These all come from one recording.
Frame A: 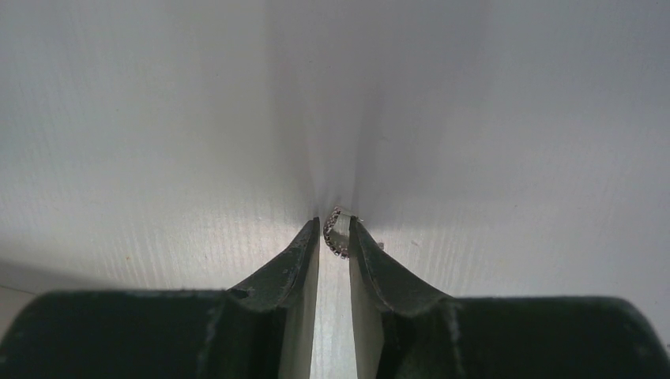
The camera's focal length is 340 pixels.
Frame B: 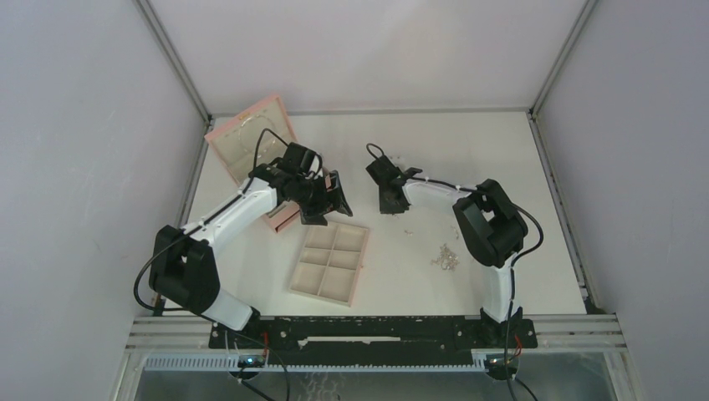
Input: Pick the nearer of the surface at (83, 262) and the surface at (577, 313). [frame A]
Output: Checking the surface at (83, 262) against the surface at (577, 313), the one with less depth is the surface at (577, 313).
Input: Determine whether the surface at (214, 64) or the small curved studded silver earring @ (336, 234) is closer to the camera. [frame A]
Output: Of the surface at (214, 64) and the small curved studded silver earring @ (336, 234), the one in front from the camera's view is the surface at (214, 64).
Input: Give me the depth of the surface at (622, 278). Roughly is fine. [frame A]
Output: In camera coordinates, the surface at (622, 278) has a depth of 6 inches.
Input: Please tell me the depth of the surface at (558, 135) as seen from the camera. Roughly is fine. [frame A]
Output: The estimated depth of the surface at (558, 135) from the camera is 5 inches.
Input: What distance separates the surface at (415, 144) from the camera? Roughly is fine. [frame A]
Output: The camera sees the surface at (415, 144) at a depth of 5 inches.
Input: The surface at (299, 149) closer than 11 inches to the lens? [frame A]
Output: yes
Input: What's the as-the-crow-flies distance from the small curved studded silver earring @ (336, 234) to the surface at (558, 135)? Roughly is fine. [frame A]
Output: Taking depth into account, the small curved studded silver earring @ (336, 234) and the surface at (558, 135) are 4 inches apart.
